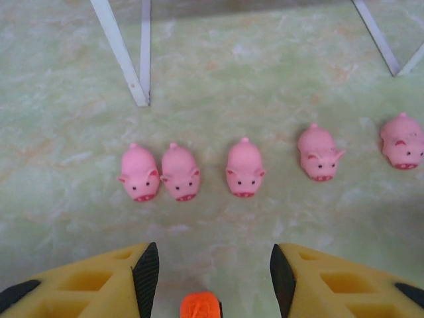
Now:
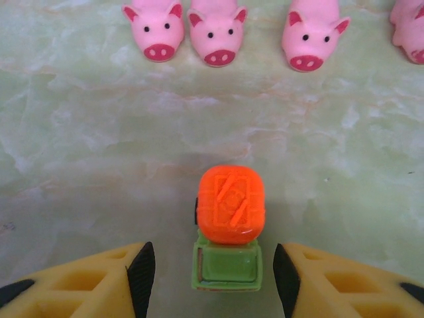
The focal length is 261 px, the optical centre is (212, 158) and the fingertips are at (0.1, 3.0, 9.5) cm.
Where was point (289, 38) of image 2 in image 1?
[230, 182]
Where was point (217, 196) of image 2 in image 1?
out of view
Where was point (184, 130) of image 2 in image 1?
[167, 253]
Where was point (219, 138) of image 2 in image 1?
[192, 256]
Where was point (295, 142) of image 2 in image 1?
[242, 252]
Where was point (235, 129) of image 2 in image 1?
[202, 248]
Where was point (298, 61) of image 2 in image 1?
[238, 194]
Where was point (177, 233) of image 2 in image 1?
out of view
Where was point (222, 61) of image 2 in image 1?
[188, 199]
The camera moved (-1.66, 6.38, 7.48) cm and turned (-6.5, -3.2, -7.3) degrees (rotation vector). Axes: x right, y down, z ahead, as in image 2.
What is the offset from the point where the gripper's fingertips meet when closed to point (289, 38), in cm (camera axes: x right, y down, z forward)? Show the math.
Match in image 1: (230, 182)
Lens distortion: small
Corrected for the turn = (230, 182) rotated by (6.5, 3.2, 7.3) degrees = (243, 155)
Shift in y = 155 - 38 = 117 px
Pixels from centre = 155 - 158 = -3 px
Depth = (focal length × move down - pixels from centre × move ahead) / shift = (261 × 6.38 - (-3) × 7.48) / 117 = (1665.18 - (-22.44)) / 117 = 1687.62 / 117 = 14.4 cm
Right of the camera = (x - centre x) × depth / focal length = (289 - 212) × 14.4 / 261 = 4.2 cm
Down from the camera = (y - centre y) × depth / focal length = (38 - 158) × 14.4 / 261 = -6.6 cm
From the fingertips = (right, down, depth) - fingertips = (4.2, -6.6, 14.4) - (0.1, 3.0, 9.5) = (4.1, -9.6, 4.9) cm
Would closing now pinch that exact spot? no
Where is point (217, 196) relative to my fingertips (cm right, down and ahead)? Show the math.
Match in image 1: out of view, so can't triangulate
Depth ≈ 9.4 cm
Right of the camera = (x - centre x) × depth / focal length = (217 - 212) × 9.4 / 261 = 0.2 cm
Down from the camera = (y - centre y) × depth / focal length = (196 - 158) × 9.4 / 261 = 1.4 cm
From the fingertips = (right, down, depth) - fingertips = (0.2, 1.4, 9.4) - (0.1, 3.0, 9.5) = (0.1, -1.6, -0.1) cm
Would closing now pinch that exact spot? maybe
